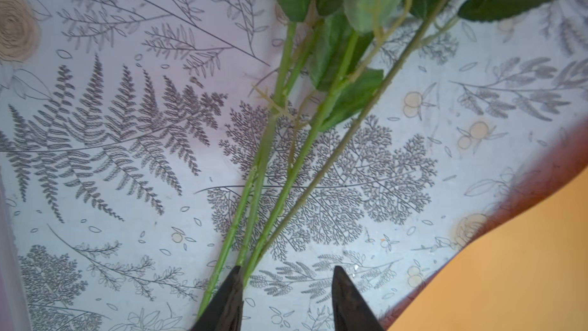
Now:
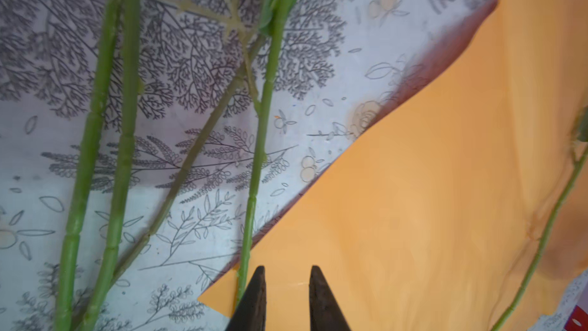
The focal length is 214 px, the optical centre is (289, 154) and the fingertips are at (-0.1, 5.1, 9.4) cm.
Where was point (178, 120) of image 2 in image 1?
[313, 250]
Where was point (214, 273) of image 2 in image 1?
out of view
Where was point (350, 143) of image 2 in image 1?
[455, 252]
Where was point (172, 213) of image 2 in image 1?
[311, 309]
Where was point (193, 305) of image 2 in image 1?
out of view
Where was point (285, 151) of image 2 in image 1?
[391, 264]
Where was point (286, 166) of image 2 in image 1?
[394, 275]
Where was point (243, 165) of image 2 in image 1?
[358, 276]
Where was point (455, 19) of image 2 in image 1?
[577, 118]
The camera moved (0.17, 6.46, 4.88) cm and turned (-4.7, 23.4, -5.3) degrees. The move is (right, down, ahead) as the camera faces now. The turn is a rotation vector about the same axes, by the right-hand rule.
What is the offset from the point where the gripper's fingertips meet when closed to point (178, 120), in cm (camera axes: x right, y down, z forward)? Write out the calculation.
In image 1: (313, 250)
Lens distortion: small, but non-square pixels can throw off triangulation
Depth ≈ 10.1 cm
Right of the camera = (x - centre x) * depth / focal length = (178 - 289) * 10.1 / 214 = -5.2 cm
Down from the camera = (y - centre y) * depth / focal length = (120 - 154) * 10.1 / 214 = -1.6 cm
From the fingertips = (right, down, depth) - fingertips = (-5.2, -1.6, 10.1) - (-0.1, 5.1, 9.4) = (-5.1, -6.7, 0.7) cm
Between the fingers? no
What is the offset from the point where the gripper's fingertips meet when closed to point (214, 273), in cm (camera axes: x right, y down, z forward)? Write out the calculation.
In image 1: out of view, so can't triangulate
Depth ≈ 12.9 cm
Right of the camera ≈ -4.5 cm
Down from the camera ≈ 6.7 cm
From the fingertips = (right, down, depth) - fingertips = (-4.5, 6.7, 12.9) - (-0.1, 5.1, 9.4) = (-4.4, 1.6, 3.5) cm
Between the fingers? no
